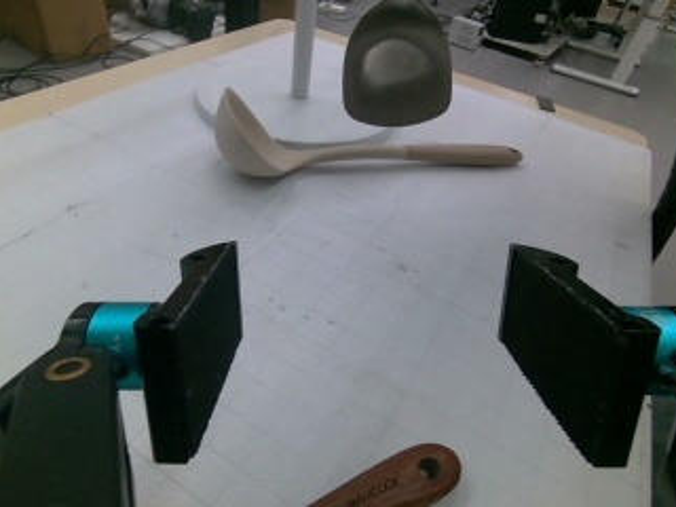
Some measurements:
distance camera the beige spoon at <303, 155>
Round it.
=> 0.39 meters
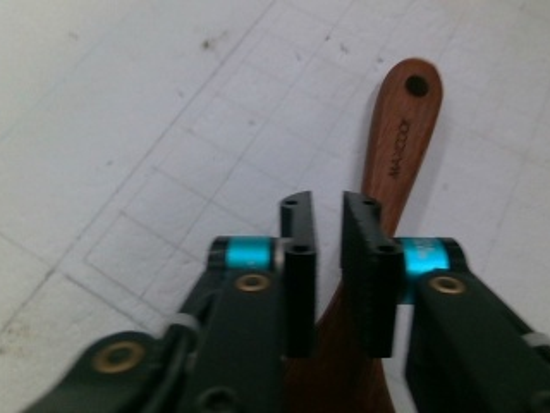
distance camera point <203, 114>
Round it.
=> 0.15 meters
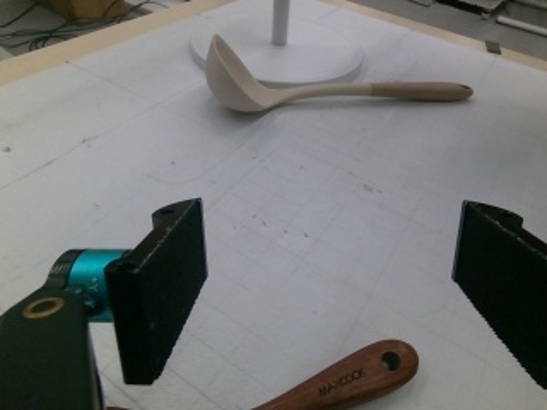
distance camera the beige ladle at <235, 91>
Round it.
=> 0.31 meters
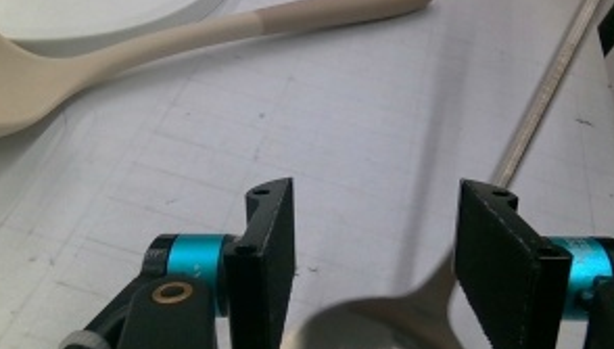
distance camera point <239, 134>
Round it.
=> 0.22 meters
